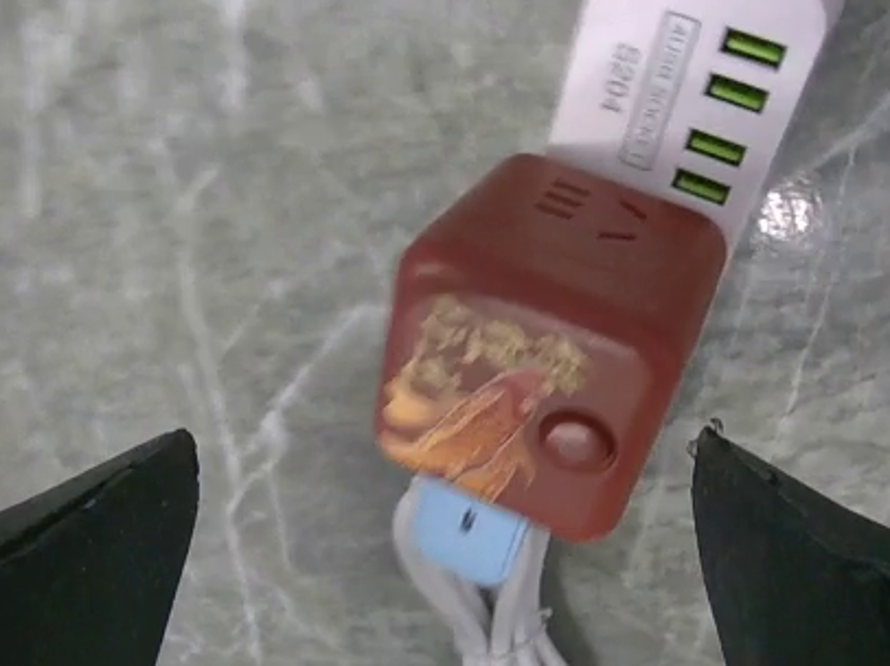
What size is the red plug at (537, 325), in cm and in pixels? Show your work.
True size ≈ 7.3 cm
Opposite edges: (469, 492), (599, 178)
Apparent size = √((599 - 469)² + (492 - 178)²) = 340 px
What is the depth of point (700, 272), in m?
0.171
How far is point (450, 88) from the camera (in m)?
0.238
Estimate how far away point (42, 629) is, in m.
0.098
